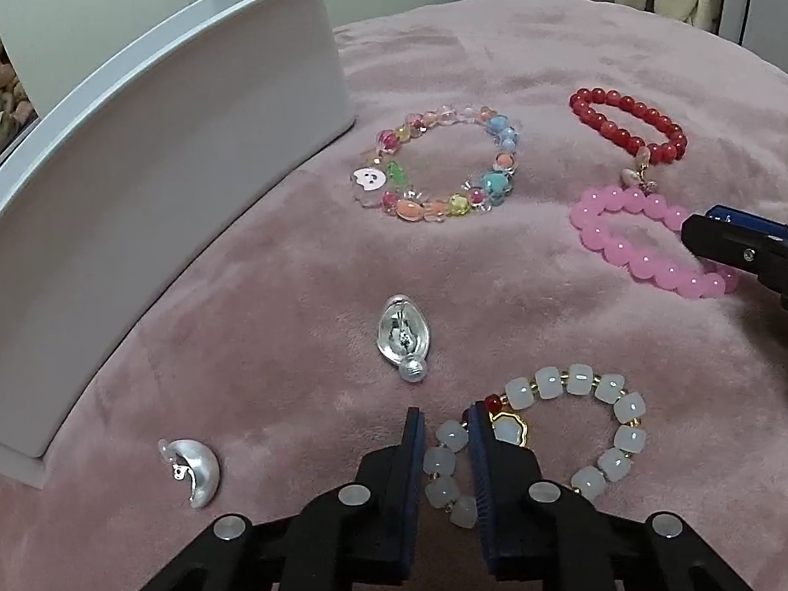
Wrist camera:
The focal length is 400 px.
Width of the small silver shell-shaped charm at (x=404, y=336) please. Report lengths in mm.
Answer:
19 mm or so.
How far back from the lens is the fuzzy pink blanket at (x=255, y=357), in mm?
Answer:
Roughly 141 mm from the viewpoint.
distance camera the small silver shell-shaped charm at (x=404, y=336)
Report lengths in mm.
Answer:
The small silver shell-shaped charm at (x=404, y=336) sits about 140 mm away.
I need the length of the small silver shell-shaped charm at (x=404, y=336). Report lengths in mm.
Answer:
I make the small silver shell-shaped charm at (x=404, y=336) about 27 mm.
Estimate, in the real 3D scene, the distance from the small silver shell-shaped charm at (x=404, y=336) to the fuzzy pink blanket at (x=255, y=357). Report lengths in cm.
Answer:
Roughly 6 cm.
